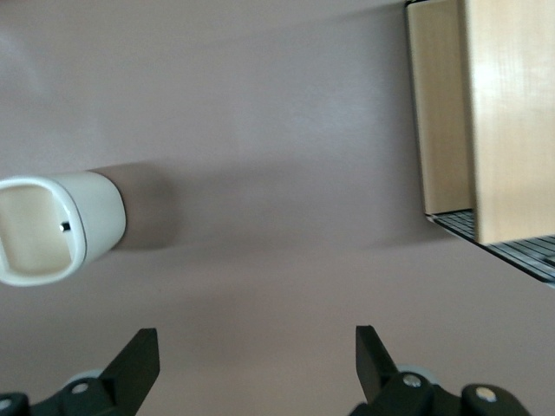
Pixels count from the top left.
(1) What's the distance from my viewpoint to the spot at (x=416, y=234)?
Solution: 52 cm
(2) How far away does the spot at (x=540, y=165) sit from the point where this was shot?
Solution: 34 cm
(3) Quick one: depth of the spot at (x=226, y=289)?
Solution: 55 cm
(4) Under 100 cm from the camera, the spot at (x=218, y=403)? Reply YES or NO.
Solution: YES
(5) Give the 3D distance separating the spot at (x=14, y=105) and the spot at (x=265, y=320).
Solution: 51 cm
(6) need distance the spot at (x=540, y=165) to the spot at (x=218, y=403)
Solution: 60 cm
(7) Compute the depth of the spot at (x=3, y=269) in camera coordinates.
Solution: 40 cm
